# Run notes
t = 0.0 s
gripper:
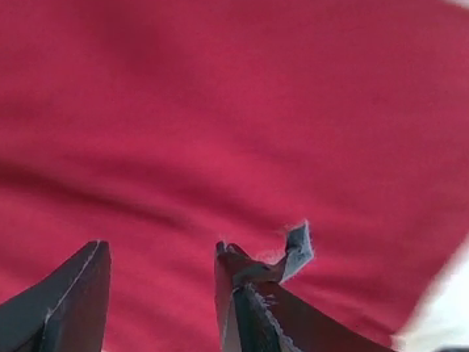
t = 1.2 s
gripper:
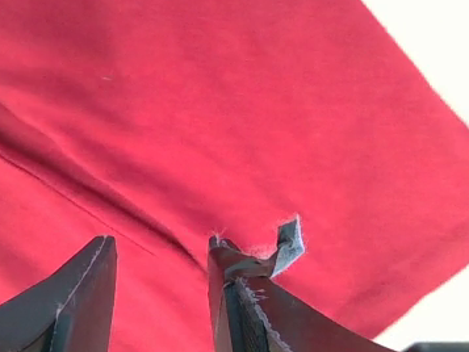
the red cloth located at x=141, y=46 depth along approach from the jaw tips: 10 centimeters
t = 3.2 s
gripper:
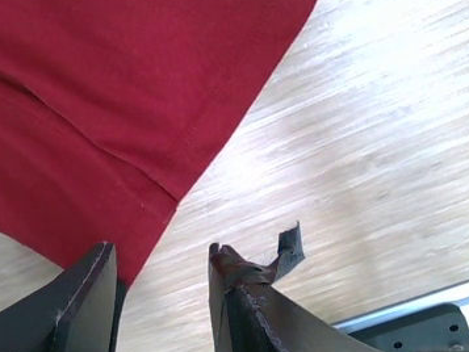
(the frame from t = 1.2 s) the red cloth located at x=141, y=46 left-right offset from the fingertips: 1 centimeter left
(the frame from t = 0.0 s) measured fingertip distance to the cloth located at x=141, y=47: 10 centimeters
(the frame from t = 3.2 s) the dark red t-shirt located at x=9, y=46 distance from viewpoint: 32 centimeters
